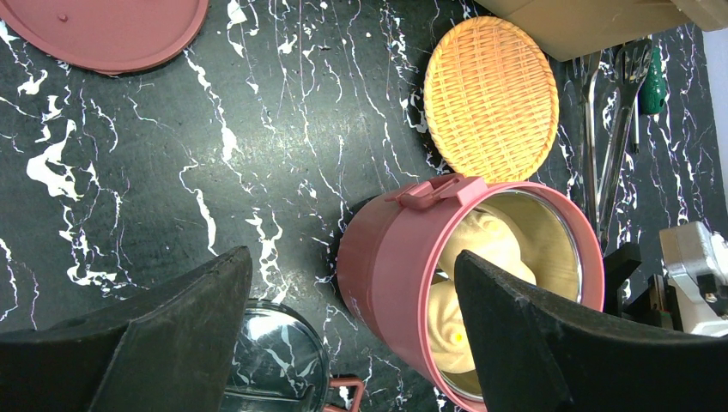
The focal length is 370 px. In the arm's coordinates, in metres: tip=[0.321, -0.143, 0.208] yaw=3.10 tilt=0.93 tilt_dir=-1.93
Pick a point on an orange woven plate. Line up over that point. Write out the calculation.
Orange woven plate: pixel (491, 94)
Spot straight below the gripper: (268, 226)
Offset right in the picture ≈ 0.236 m
Offset up in the picture ≈ 0.140 m
Picture right, in the arm's axes = (cos(yaw), sin(yaw)) = (cos(3.10), sin(3.10)) = (-0.999, 0.042)
Picture up, in the arm's axes = (-sin(yaw), cos(yaw)) = (-0.042, -0.999)
Move = offset right × picture right + offset up × picture up = 0.236 × (-0.999, 0.042) + 0.140 × (-0.042, -0.999) = (-0.242, -0.130) m
Target = tip + move = (0.321, -0.143) + (-0.242, -0.130) = (0.079, -0.273) m
Length of the move = √((-0.242)² + (-0.130)²) = 0.275 m
Lined up already (within 0.02 m)? 0.275 ≥ 0.02, so no
